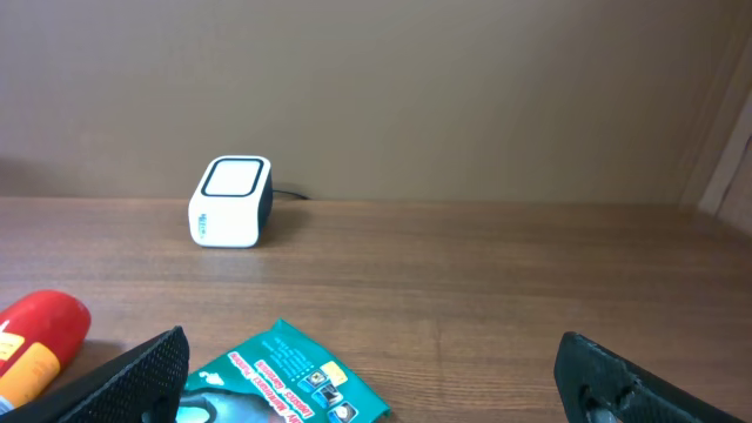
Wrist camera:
the teal packet ahead of fingertips along the approach axis ... 0.132 m
the teal packet lateral position vs fingertips ... left 0.071 m
